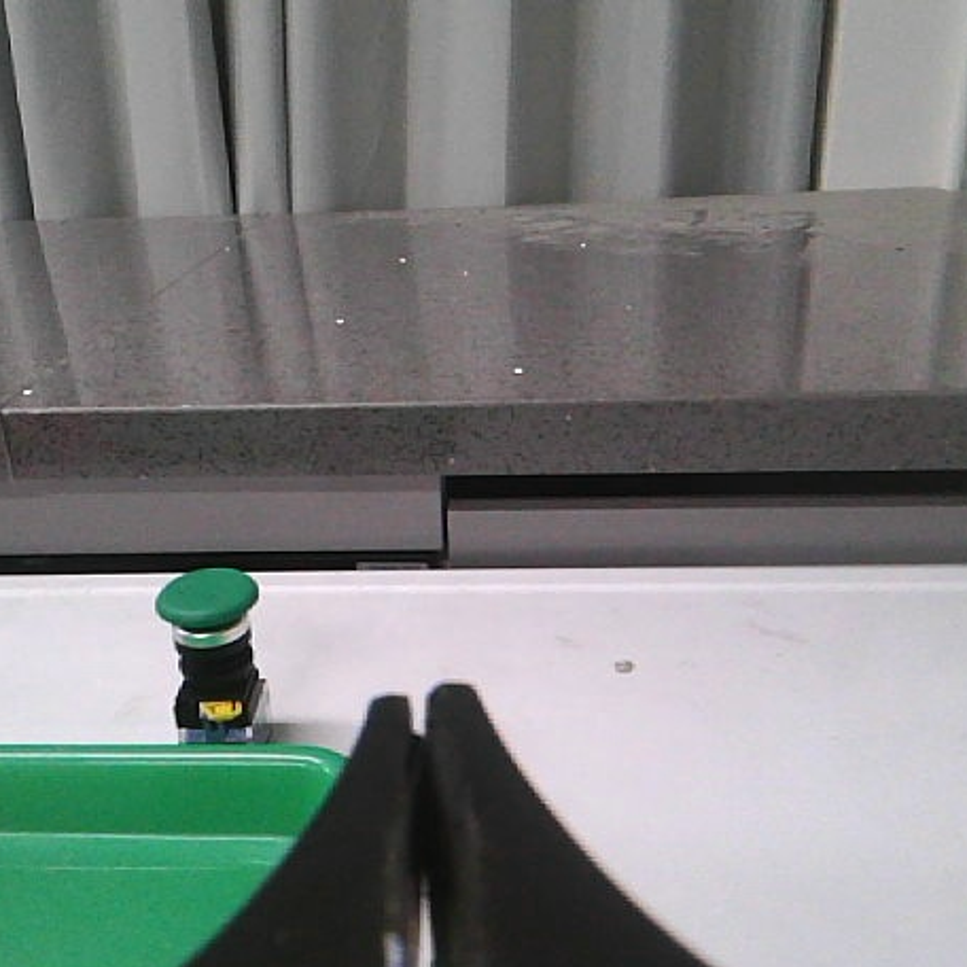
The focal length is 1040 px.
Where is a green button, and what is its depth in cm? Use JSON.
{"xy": [211, 599], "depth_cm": 39.4}
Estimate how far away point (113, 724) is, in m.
0.453
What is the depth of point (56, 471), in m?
0.547
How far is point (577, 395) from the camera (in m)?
0.520
